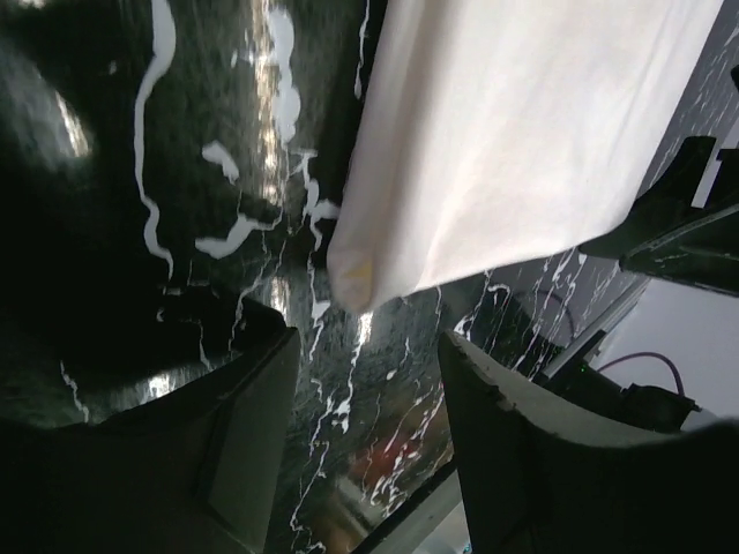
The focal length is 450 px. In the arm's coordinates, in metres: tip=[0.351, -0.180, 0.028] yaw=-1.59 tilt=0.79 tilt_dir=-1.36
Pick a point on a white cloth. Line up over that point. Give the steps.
White cloth: at (516, 115)
Where the gripper would land: (327, 310)
Offset right in the image: about 0.073 m
Offset up in the image: about 0.055 m
Image right, in the arm's axes = (cos(yaw), sin(yaw)) = (cos(-1.59), sin(-1.59)) = (-0.019, -1.000)
Image up, in the arm's axes = (-sin(yaw), cos(yaw)) = (1.000, -0.019)
Move = offset right * image right + offset up * image up = 0.073 * (-0.019, -1.000) + 0.055 * (1.000, -0.019) = (0.054, -0.074) m
Target = tip + move = (0.351, -0.180) + (0.054, -0.074) = (0.405, -0.254) m
Distance to move = sqrt(0.054^2 + (-0.074)^2) = 0.092 m
Already lined up (within 0.02 m)? 0.092 >= 0.02, so no
